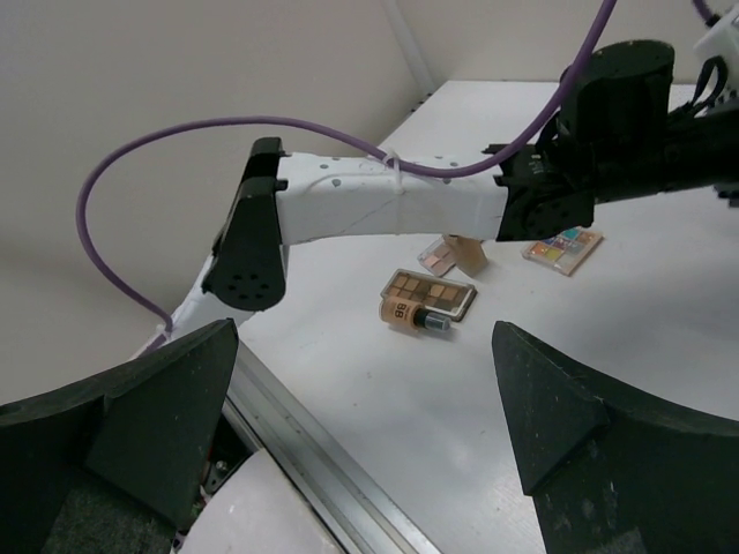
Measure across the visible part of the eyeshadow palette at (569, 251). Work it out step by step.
Actual size ≈ 7.6 cm
Edges: (539, 263), (601, 239)
Size in pixels = √((601 − 539)² + (263 − 239)²) = 66 px
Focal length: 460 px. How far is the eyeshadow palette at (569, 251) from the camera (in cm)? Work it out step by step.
Depth = focal length × actual size ÷ size in pixels = 460 × 7.6 ÷ 66 = 53.0 cm
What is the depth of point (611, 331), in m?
0.464
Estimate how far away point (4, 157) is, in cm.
61.8
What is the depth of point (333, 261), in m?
0.753
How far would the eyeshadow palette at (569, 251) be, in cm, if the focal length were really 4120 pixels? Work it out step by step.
Depth = focal length × actual size ÷ size in pixels = 4120 × 7.6 ÷ 66 = 474.4 cm
